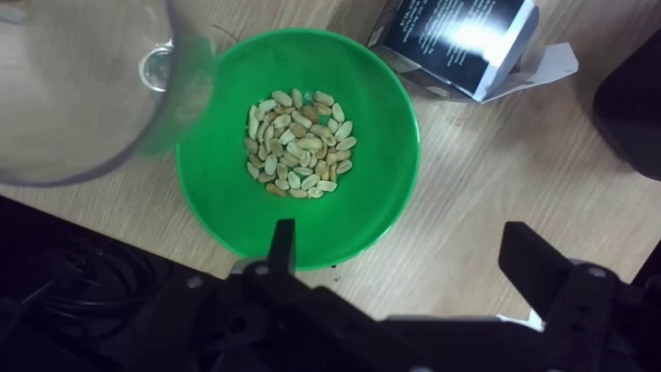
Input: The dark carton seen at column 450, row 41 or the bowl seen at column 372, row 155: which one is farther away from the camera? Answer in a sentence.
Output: The bowl is the farther one.
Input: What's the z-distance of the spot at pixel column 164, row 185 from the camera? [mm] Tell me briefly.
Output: Estimated at 308 mm.
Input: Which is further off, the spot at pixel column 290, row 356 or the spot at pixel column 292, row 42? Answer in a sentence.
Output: I think the spot at pixel column 292, row 42.
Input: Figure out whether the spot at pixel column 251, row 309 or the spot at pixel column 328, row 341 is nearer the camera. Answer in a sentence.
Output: I'd say the spot at pixel column 328, row 341.
